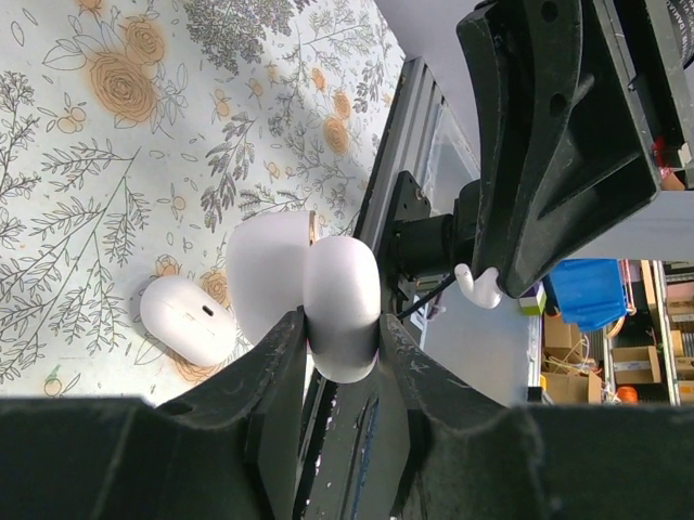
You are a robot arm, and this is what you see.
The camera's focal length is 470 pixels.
Estimate the camera's range to the point at column 106, row 275.
1: 15.5 centimeters
2: 26.2 centimeters
2
Let me know the depth of the point at column 287, row 38.
1: 42.8 centimeters
2: 120.7 centimeters
3: 25.5 centimeters
4: 71.9 centimeters
1
Looking at this photo, what's the depth of the point at column 514, row 108?
1: 7.1 centimeters
2: 12.0 centimeters
3: 20.5 centimeters
4: 4.2 centimeters
3
So how far away from us is the point at column 647, row 393 in this picture?
1: 341.8 centimeters
2: 196.3 centimeters
1
Taking 30 centimeters as the threshold, is the point at column 529, row 191 beyond it from the camera?
1: No
2: Yes
1
depth from camera for the point at column 558, row 166
1: 19.5 centimeters
2: 9.0 centimeters
3: 4.2 centimeters
1
how far the point at column 558, row 166 from the point at column 647, row 393
1: 186.5 centimeters
2: 400.8 centimeters
2
the depth at the point at column 313, row 293?
1: 9.0 centimeters
2: 18.5 centimeters
3: 12.9 centimeters
3
